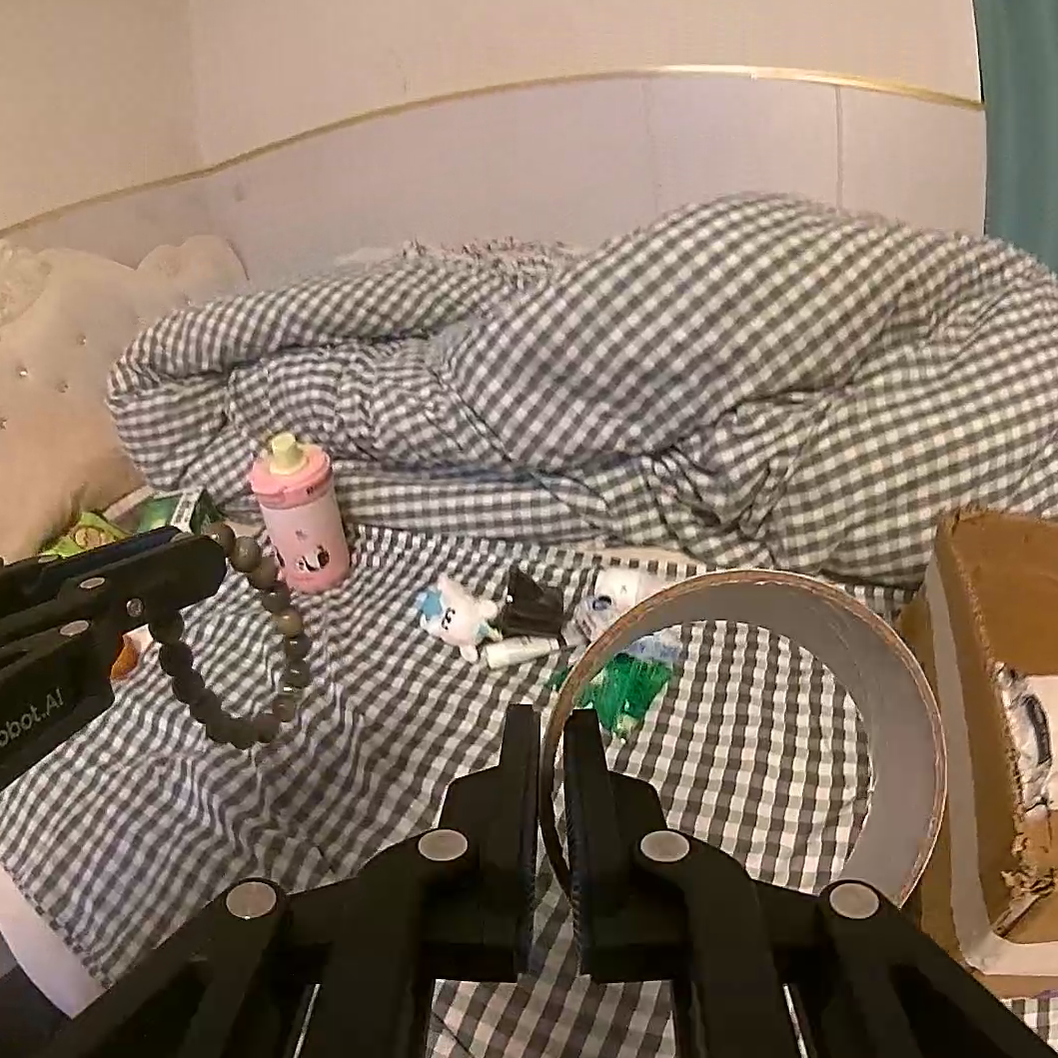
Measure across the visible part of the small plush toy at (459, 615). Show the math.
Real size ~ 7.4 cm
Edge pixels: (425, 589), (493, 640)
Size in pixels = sqrt((493 - 425)**2 + (640 - 589)**2) = 85 px
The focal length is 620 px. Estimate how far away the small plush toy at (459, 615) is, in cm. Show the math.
Depth = focal length * real size / size in pixels = 620 * 7.4 / 85 = 54.0 cm
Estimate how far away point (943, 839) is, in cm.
24.0
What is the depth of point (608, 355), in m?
0.513
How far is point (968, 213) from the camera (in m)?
0.910
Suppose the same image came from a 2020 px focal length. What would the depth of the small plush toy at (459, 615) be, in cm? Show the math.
Depth = focal length * real size / size in pixels = 2020 * 7.4 / 85 = 175.9 cm
